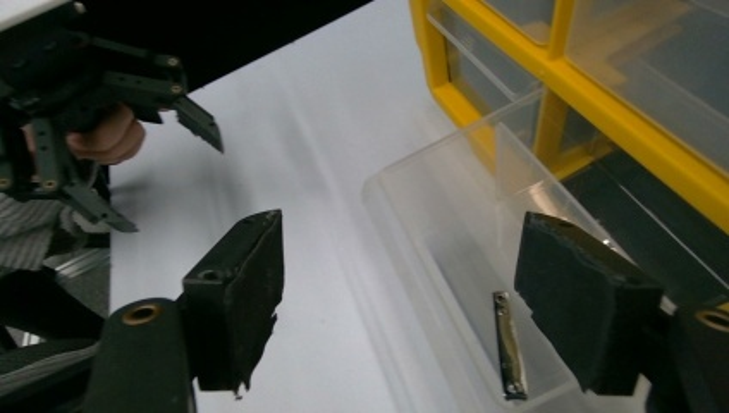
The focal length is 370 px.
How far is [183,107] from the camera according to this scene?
0.249m

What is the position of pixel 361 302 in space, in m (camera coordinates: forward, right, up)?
(0.264, -0.001, -0.067)

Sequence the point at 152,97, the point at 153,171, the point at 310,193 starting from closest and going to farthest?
1. the point at 152,97
2. the point at 310,193
3. the point at 153,171

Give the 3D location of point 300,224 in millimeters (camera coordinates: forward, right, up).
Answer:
(313, -53, -14)

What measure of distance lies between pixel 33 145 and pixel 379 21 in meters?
0.349

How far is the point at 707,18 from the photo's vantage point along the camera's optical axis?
11.1 centimetres

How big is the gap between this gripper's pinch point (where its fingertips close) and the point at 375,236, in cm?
17.6

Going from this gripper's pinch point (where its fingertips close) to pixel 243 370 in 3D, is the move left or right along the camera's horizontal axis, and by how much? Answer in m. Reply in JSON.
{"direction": "left", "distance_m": 0.032}

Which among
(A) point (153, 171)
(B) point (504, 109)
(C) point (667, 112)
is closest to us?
(C) point (667, 112)

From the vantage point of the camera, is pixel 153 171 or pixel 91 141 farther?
pixel 153 171

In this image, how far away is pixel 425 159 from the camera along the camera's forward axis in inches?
7.73

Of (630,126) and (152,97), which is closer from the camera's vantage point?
(630,126)

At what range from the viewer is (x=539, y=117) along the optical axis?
203mm

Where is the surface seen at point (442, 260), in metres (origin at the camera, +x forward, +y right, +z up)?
(0.263, 0.056, -0.037)

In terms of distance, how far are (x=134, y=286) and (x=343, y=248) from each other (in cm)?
19.5

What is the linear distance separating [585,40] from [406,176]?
0.098m

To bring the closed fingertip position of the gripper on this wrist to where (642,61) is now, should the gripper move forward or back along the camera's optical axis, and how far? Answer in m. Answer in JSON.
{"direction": "forward", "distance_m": 0.023}

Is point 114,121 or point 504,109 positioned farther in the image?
point 114,121

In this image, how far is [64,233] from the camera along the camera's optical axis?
351 millimetres

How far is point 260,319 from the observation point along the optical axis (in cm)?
8.1

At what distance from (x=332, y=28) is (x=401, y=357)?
38.3cm

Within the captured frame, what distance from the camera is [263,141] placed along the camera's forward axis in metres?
0.379

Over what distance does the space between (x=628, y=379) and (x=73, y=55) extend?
311mm

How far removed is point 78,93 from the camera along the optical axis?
237mm

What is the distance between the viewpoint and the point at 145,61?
0.823 ft

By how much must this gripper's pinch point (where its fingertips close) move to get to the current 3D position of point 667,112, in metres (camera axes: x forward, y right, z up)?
(0.023, 0.102, 0.043)

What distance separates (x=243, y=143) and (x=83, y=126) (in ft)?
0.490
